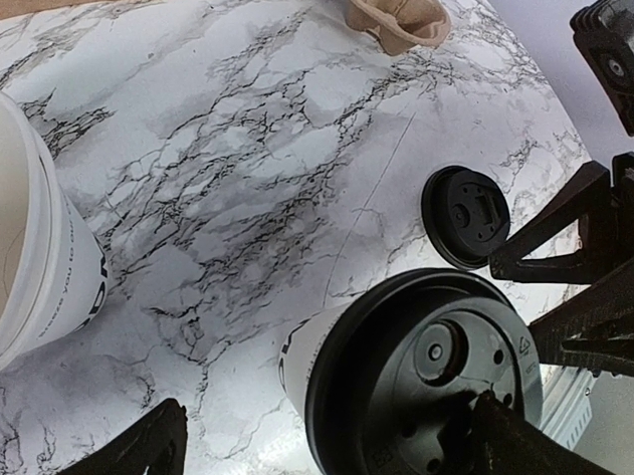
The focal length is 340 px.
| distance to the point at (561,145) minus distance to the point at (437,199) | 12.2 centimetres |
| distance to the point at (470,40) minus distance to the point at (333,249) | 12.8 centimetres |
| distance to the point at (210,327) minus distance to the point at (509,342) | 9.2 centimetres |
| depth reading for the point at (280,138) | 22.8 centimetres |
| the point at (437,199)–the point at (509,342) distance | 16.7 centimetres |
